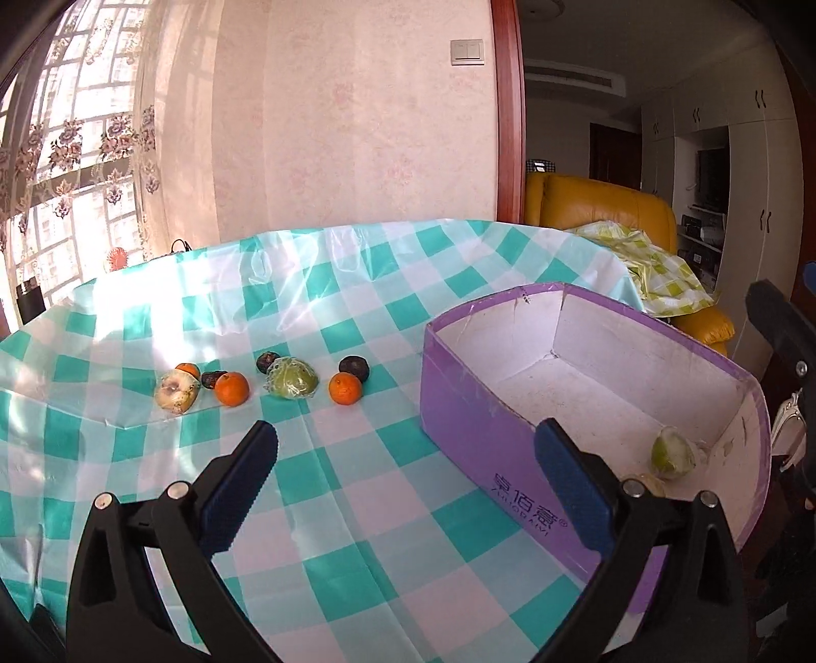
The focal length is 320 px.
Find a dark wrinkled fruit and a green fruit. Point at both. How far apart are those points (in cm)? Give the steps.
Dark wrinkled fruit: at (352, 364), depth ≈ 38.4 cm
Green fruit: at (290, 378), depth ≈ 35.4 cm
Offset across the image ≈ 7.3 cm
Depth offset = 38.4 - 35.4 = 3.0 cm
Straight-line distance = sqrt(offset across the image^2 + depth offset^2) = sqrt(7.3^2 + 3.0^2) = 7.9 cm
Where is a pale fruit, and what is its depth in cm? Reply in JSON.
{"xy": [177, 390], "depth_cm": 31.5}
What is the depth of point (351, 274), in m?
0.528
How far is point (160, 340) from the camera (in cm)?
38.1
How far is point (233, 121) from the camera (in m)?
0.707
